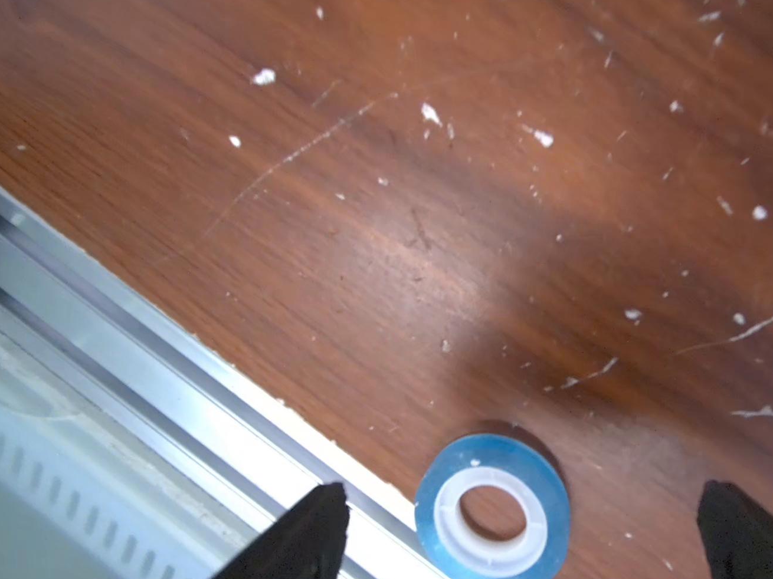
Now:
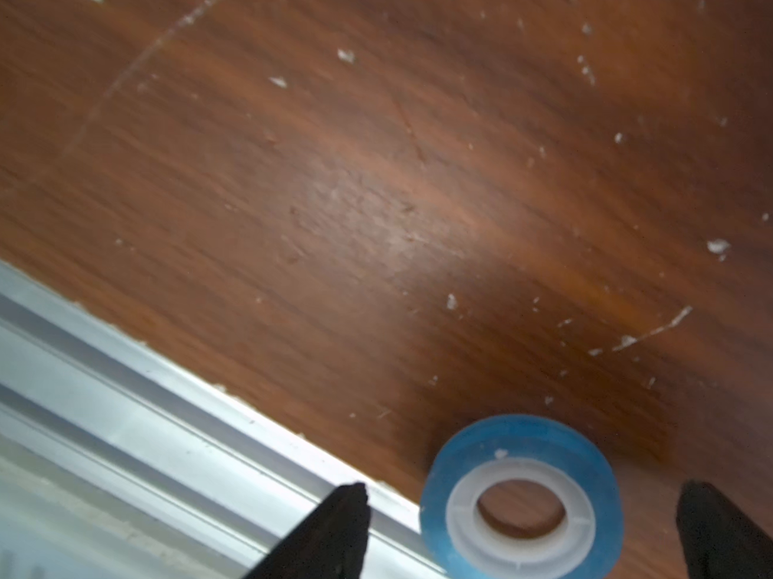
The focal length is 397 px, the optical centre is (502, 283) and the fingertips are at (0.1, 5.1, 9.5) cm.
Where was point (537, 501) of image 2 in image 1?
[504, 506]
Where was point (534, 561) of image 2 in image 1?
[501, 558]
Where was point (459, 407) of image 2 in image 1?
[449, 426]
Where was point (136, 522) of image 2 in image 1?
[208, 505]
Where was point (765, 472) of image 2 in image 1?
[683, 495]
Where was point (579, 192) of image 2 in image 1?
[533, 272]
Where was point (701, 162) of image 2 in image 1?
[616, 255]
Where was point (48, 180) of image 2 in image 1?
[190, 252]
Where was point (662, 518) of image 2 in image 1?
[606, 530]
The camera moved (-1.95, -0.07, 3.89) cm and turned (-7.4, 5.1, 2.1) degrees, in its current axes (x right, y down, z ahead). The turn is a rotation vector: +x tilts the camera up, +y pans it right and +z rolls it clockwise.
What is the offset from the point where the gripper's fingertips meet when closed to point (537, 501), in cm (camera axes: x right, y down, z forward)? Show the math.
Same point in image 1: (504, 506)
Lens distortion: small
With the camera's turn undone = (504, 506) rotated by (7.4, -5.1, -2.1) degrees = (476, 444)
Shift in x = 476 − 537 = -61 px
Pixels from centre = 476 − 502 = -26 px
Depth = (focal length × move right − pixels from centre × move ahead) / shift = (397 × (-1.95) − (-26) × 3.89) / (-61) = (-774.15 − (-101.14)) / (-61) = -673.01 / (-61) = 11.0 cm
Right of the camera ≈ 1.0 cm
Down from the camera ≈ 5.6 cm
From the fingertips = (right, down, depth) − fingertips = (1.0, 5.6, 11.0) − (0.1, 5.1, 9.5) = (0.9, 0.5, 1.5) cm
Would closing now pinch that exact spot? maybe
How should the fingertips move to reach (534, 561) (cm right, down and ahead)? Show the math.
Same point in image 1: (501, 558)
Lens distortion: small
With the camera's turn undone = (501, 558) rotated by (7.4, -5.1, -2.1) degrees = (475, 489)
Shift in y = 489 − 561 = -72 px
Pixels from centre = 489 − 283 = 206 px
Depth = (focal length × move down − pixels from centre × move ahead) / shift = (397 × (-0.07) − 206 × 3.89) / (-72) = (-27.79 − 801.34) / (-72) = -829.13 / (-72) = 11.5 cm
Right of the camera ≈ 0.9 cm
Down from the camera ≈ 7.5 cm
From the fingertips = (right, down, depth) − fingertips = (0.9, 7.5, 11.5) − (0.1, 5.1, 9.5) = (0.8, 2.4, 2.0) cm
Would closing now pinch that exact spot? no
